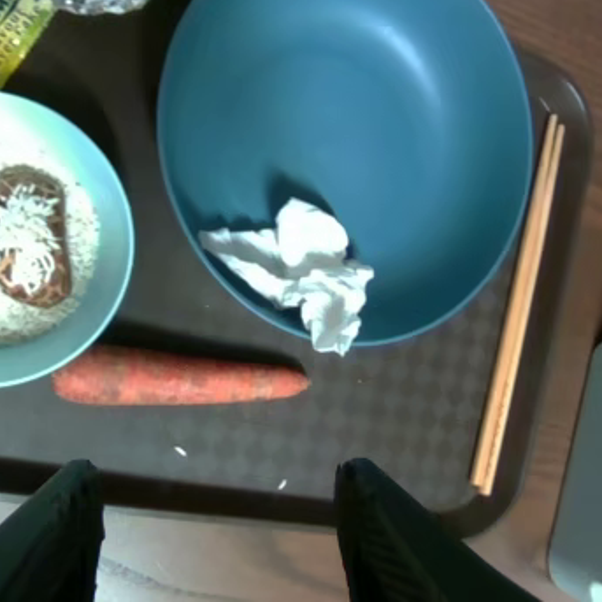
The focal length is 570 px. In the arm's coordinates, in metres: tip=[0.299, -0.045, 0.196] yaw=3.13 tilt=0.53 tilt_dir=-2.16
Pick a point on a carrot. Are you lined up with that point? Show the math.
Carrot: at (120, 376)
Going straight down, the gripper lands at: (101, 351)
Offset right in the picture ≈ 0.008 m
Offset up in the picture ≈ -0.012 m
Picture right, in the arm's axes = (cos(yaw), sin(yaw)) = (cos(3.13), sin(3.13)) = (-1.000, 0.012)
Picture up, in the arm's axes = (-sin(yaw), cos(yaw)) = (-0.012, -1.000)
Move = offset right · picture right + offset up · picture up = 0.008 · (-1.000, 0.012) + (-0.012) · (-0.012, -1.000) = (-0.008, 0.012) m
New position = tip + move = (0.299, -0.045) + (-0.008, 0.012) = (0.291, -0.033) m
Length of the move = √((-0.008)² + 0.012²) = 0.014 m
Lined up (within 0.02 m)? 0.014 < 0.02, so yes
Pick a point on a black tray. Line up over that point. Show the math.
Black tray: at (237, 460)
Going straight down, the gripper lands at: (101, 351)
Offset right in the picture ≈ 0.077 m
Offset up in the picture ≈ -0.066 m
Picture right, in the arm's axes = (cos(yaw), sin(yaw)) = (cos(3.13), sin(3.13)) = (-1.000, 0.012)
Picture up, in the arm's axes = (-sin(yaw), cos(yaw)) = (-0.012, -1.000)
Move = offset right · picture right + offset up · picture up = 0.077 · (-1.000, 0.012) + (-0.066) · (-0.012, -1.000) = (-0.076, 0.067) m
New position = tip + move = (0.299, -0.045) + (-0.076, 0.067) = (0.223, 0.022) m
Length of the move = √((-0.076)² + 0.067²) = 0.101 m
Lined up before moving (within 0.02 m)? 0.101 ≥ 0.02, so no
